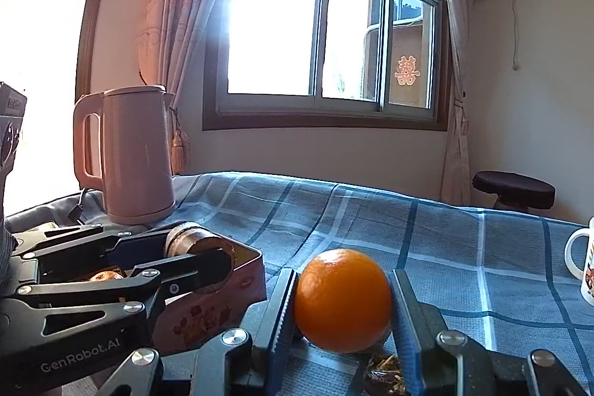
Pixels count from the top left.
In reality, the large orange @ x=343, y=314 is 34 millimeters wide.
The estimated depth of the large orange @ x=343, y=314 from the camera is 95 millimeters.
